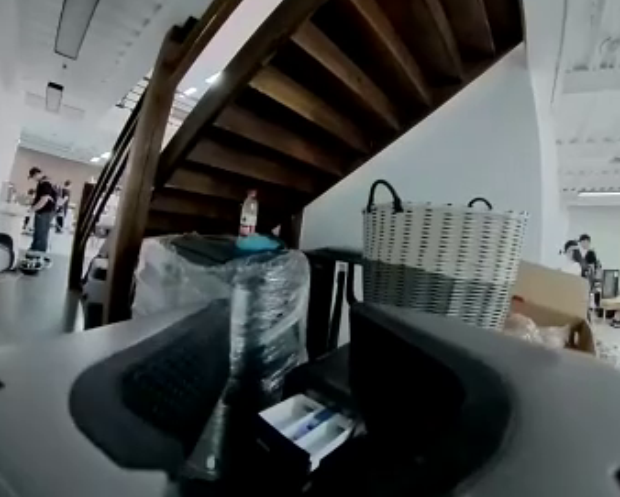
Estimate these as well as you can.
Measured from the camera, the point at column 70, row 222 is 4.51 meters away.
The z-distance from the camera to the drawer seen at column 301, row 426 is 0.58 meters.
In this image, the depth of the point at column 48, row 277 is roughly 3.10 meters.
The direct distance between the point at column 380, row 233 and the drawer seen at column 301, row 426 works out to 0.46 meters.
From the camera, the point at column 338, row 178 is more distant than the point at column 380, row 233 by 1.55 meters.
The point at column 70, row 222 and the point at column 57, row 134 are 1.79 meters apart.
The 3D distance between the point at column 287, row 226 and the point at column 356, row 276 comes to 1.29 meters.
The distance from the point at column 338, row 178 to the point at column 48, row 277 is 4.17 meters.
